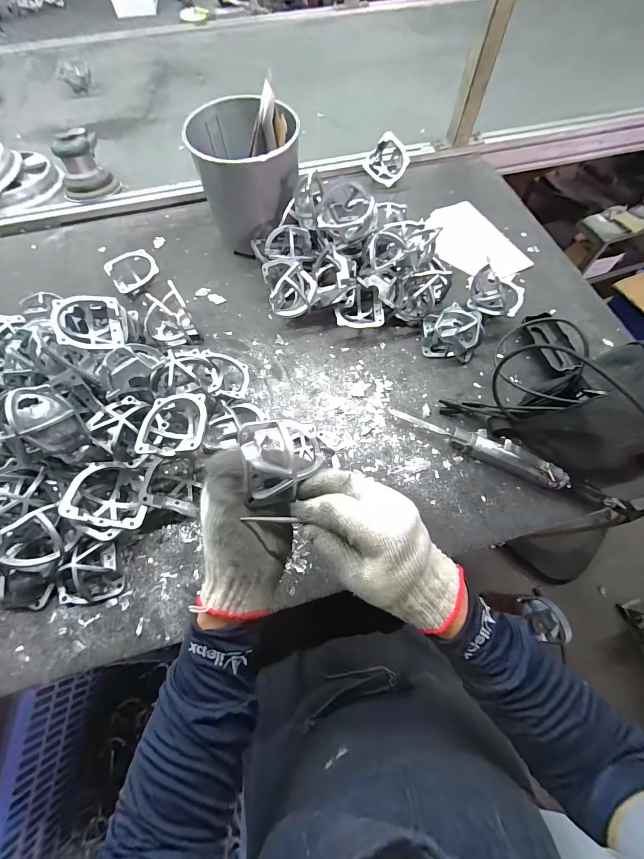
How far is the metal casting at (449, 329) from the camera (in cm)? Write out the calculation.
Opposite edges: (421, 333), (484, 333)
Physical size across the line of sight ≈ 10.1 cm
Size in the image = 484 - 421 = 63 px
Focal length ≈ 340 px
Depth = focal length × physical size / size in the image = 340 × 10.1 / 63 = 54.5 cm
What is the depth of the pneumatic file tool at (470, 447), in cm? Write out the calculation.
Opposite edges: (391, 409), (571, 486)
Physical size across the line of sight ≈ 27.6 cm
Size in the image = √((571 - 391)² + (486 - 409)²) = 196 px
Depth = focal length × physical size / size in the image = 340 × 27.6 / 196 = 47.9 cm
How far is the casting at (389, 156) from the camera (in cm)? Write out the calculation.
Opposite edges: (402, 143), (373, 181)
Physical size across the line of sight ≈ 10.3 cm
Size in the image = √((402 - 373)² + (181 - 143)²) = 48 px
Depth = focal length × physical size / size in the image = 340 × 10.3 / 48 = 73.0 cm
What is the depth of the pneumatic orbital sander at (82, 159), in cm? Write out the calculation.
Opposite edges: (74, 128), (96, 199)
Physical size across the line of sight ≈ 15.5 cm
Size in the image = √((96 - 74)² + (199 - 128)²) = 74 px
Depth = focal length × physical size / size in the image = 340 × 15.5 / 74 = 71.2 cm
